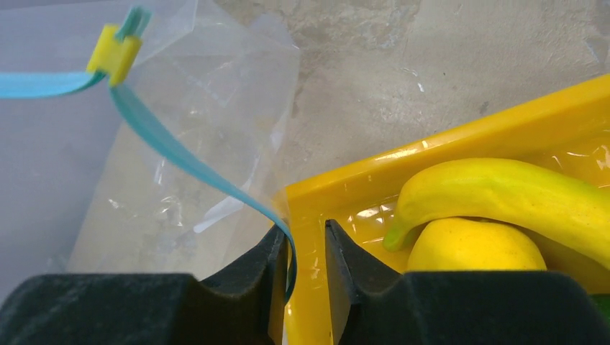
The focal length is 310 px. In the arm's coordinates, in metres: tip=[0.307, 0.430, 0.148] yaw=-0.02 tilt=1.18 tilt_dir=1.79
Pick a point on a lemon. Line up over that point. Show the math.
Lemon: pixel (460, 244)
Going straight down, the gripper lands at: (385, 249)
Error right in the picture ~ 0.061 m
Error up in the picture ~ -0.004 m
Picture right, in the arm's axes = (cos(yaw), sin(yaw)) = (cos(-0.02), sin(-0.02)) = (1.000, -0.020)
Picture up, in the arm's axes = (-sin(yaw), cos(yaw)) = (0.020, 1.000)
Move = error right * picture right + error up * picture up = 0.061 * (1.000, -0.020) + (-0.004) * (0.020, 1.000) = (0.061, -0.005) m
Target = tip + move = (0.307, 0.430) + (0.061, -0.005) = (0.368, 0.425) m
Distance to move = sqrt(0.061**2 + (-0.005)**2) = 0.061 m
Lined up to begin with (within 0.02 m)? 0.061 >= 0.02, so no
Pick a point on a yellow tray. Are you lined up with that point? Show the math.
Yellow tray: pixel (549, 132)
Going straight down, the gripper lands at: (385, 249)
Error right in the picture ~ 0.117 m
Error up in the picture ~ 0.061 m
Picture right, in the arm's axes = (cos(yaw), sin(yaw)) = (cos(-0.02), sin(-0.02)) = (1.000, -0.020)
Picture up, in the arm's axes = (-sin(yaw), cos(yaw)) = (0.020, 1.000)
Move = error right * picture right + error up * picture up = 0.117 * (1.000, -0.020) + 0.061 * (0.020, 1.000) = (0.118, 0.059) m
Target = tip + move = (0.307, 0.430) + (0.118, 0.059) = (0.425, 0.489) m
Distance to move = sqrt(0.118**2 + 0.059**2) = 0.132 m
Lined up (within 0.02 m)? 0.132 >= 0.02, so no
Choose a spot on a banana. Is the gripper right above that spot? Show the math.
Banana: pixel (507, 190)
Going straight down, the gripper lands at: (385, 249)
Error right in the picture ~ 0.088 m
Error up in the picture ~ 0.022 m
Picture right, in the arm's axes = (cos(yaw), sin(yaw)) = (cos(-0.02), sin(-0.02)) = (1.000, -0.020)
Picture up, in the arm's axes = (-sin(yaw), cos(yaw)) = (0.020, 1.000)
Move = error right * picture right + error up * picture up = 0.088 * (1.000, -0.020) + 0.022 * (0.020, 1.000) = (0.088, 0.020) m
Target = tip + move = (0.307, 0.430) + (0.088, 0.020) = (0.395, 0.450) m
Distance to move = sqrt(0.088**2 + 0.020**2) = 0.090 m
Lined up (within 0.02 m)? 0.090 >= 0.02, so no
